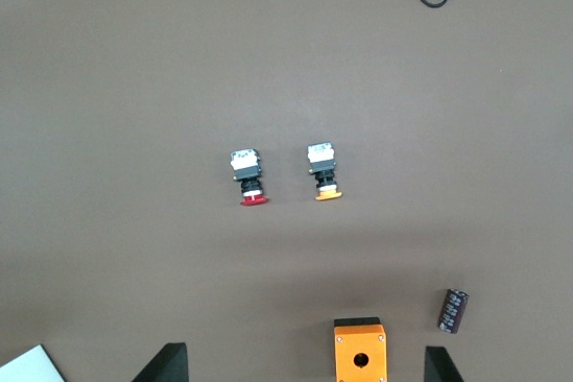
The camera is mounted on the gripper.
**How far is the orange box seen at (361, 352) laterally from where the fingertips are, in millimeters?**
right: 50

**From the fingertips, how far forward (along the gripper axis) is the orange box, in millimeters? Leave out the unit.**
387

